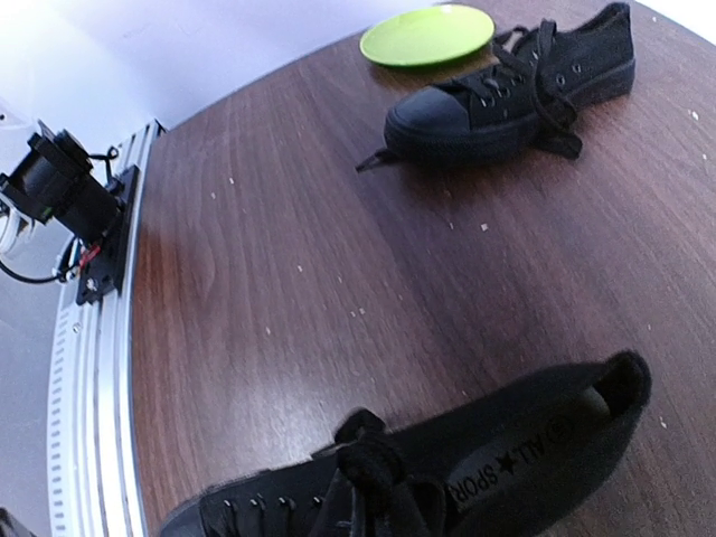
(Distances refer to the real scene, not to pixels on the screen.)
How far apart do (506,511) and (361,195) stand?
22.7 cm

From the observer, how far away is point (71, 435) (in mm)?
241

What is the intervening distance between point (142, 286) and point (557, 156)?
0.363m

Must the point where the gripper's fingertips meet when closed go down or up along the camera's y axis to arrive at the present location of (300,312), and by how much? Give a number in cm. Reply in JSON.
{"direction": "up", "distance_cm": 2.4}

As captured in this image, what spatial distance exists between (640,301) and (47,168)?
1.545 ft

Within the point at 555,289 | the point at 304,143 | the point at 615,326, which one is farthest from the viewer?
the point at 304,143

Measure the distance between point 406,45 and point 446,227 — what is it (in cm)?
25.6

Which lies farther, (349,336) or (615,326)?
(349,336)

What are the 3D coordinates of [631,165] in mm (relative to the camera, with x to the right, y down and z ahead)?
(195, -73, 222)

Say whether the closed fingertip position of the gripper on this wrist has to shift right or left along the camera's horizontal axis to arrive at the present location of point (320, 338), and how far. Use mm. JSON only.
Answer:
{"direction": "left", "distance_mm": 28}

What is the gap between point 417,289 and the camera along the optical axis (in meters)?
0.226

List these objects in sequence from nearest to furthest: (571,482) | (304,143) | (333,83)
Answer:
(571,482)
(304,143)
(333,83)

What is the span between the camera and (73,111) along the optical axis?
1.421ft

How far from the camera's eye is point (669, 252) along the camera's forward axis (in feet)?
0.601

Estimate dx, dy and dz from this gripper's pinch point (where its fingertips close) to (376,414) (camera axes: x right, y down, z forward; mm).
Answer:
(5, 25, 102)

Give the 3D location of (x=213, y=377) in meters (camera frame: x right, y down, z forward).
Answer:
(-0.101, 0.075, 0.235)

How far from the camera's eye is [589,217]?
214 mm

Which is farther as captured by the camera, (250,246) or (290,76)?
(290,76)

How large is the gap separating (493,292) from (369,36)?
0.346m

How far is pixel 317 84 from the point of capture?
0.392 metres

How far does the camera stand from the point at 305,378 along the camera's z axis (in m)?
0.216

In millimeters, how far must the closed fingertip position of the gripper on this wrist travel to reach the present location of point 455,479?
78

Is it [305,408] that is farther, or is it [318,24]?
[318,24]

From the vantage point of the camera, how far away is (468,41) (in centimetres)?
34.1

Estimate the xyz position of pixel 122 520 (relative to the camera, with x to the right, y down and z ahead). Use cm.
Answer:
(-17.4, 18.4, 19.3)

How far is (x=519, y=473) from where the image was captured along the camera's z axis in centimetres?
14.0

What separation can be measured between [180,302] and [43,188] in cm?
18.5
